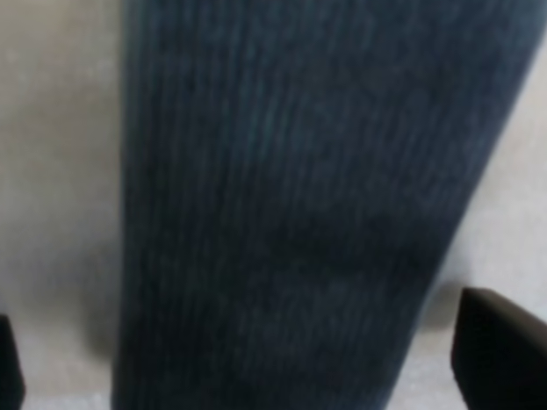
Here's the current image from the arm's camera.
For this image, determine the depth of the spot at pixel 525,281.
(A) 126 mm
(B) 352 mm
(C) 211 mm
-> A
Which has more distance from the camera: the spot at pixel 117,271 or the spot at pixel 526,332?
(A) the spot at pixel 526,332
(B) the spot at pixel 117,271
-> B
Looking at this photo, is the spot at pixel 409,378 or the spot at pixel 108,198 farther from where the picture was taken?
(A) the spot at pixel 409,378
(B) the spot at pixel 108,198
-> A
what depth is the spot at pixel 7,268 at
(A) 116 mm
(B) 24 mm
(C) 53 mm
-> A
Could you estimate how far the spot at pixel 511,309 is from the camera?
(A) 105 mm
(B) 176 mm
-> A
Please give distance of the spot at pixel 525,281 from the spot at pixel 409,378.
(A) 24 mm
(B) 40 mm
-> B
